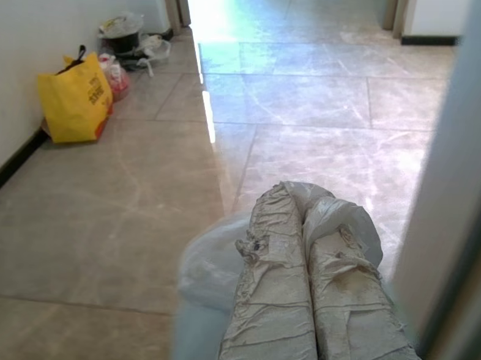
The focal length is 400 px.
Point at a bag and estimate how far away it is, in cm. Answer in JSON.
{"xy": [74, 91], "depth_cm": 131.1}
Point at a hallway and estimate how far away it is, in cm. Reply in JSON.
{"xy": [289, 95], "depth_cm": 163.3}
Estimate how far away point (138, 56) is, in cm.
180.8
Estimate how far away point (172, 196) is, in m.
1.21
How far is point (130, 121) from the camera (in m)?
1.53
